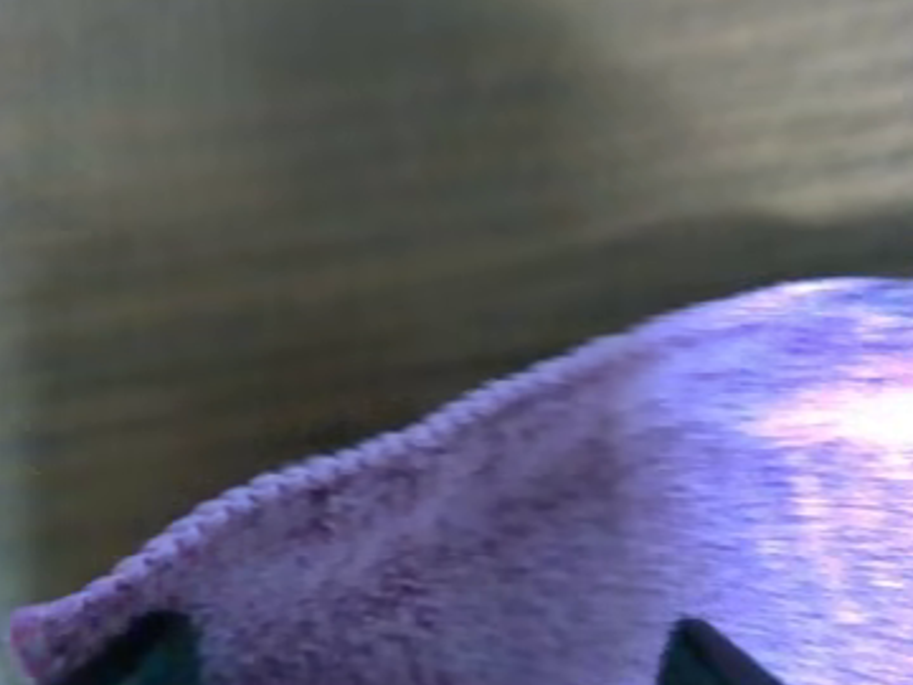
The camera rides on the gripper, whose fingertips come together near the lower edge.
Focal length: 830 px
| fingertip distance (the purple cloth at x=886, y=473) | 0.068 meters |
